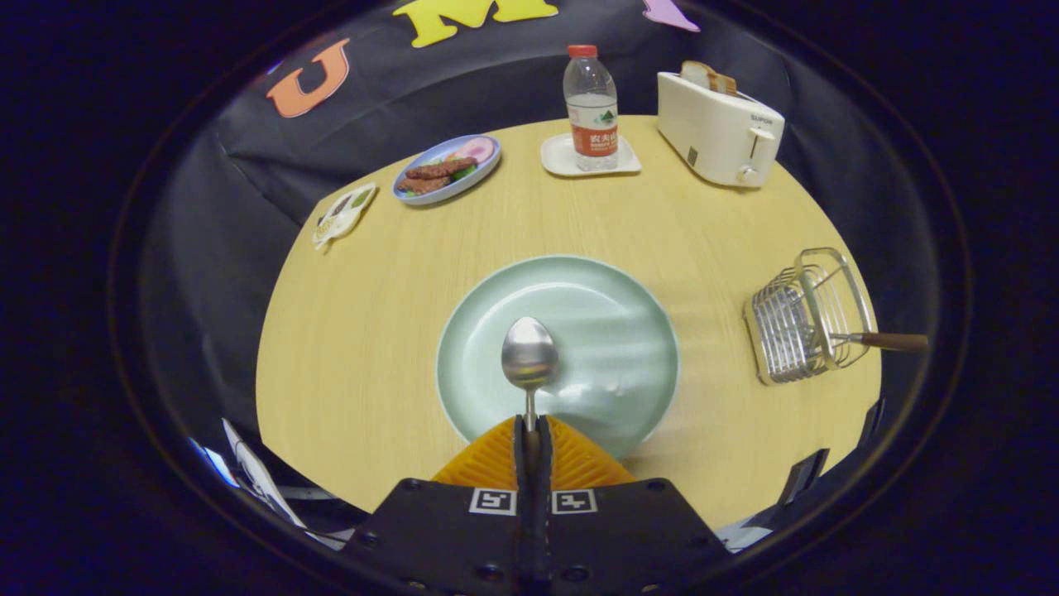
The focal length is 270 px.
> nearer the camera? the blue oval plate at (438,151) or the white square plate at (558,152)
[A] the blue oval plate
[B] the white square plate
[B]
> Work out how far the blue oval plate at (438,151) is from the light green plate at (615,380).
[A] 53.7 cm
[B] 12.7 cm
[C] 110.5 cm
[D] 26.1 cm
[A]
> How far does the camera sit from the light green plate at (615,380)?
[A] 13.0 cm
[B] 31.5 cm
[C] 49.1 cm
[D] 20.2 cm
[D]
